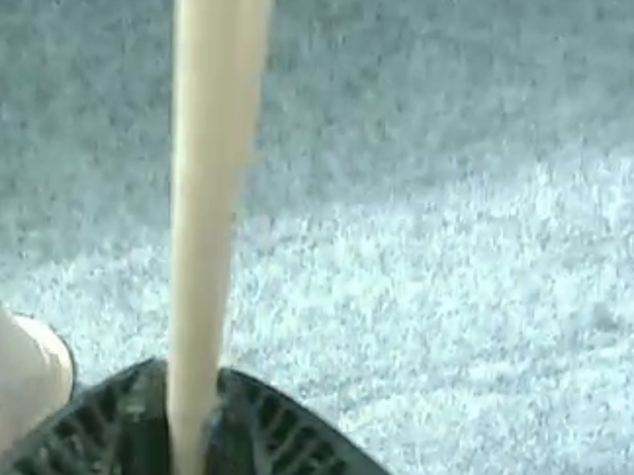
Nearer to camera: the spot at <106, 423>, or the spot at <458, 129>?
The spot at <106, 423>.

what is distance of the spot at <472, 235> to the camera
288 mm.

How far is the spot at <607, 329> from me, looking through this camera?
282 mm.

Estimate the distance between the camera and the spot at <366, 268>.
283 mm.

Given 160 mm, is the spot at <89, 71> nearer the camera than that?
No.

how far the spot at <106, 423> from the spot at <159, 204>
179 mm.

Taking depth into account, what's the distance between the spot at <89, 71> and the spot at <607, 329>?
189 mm.

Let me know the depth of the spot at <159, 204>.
286 mm.

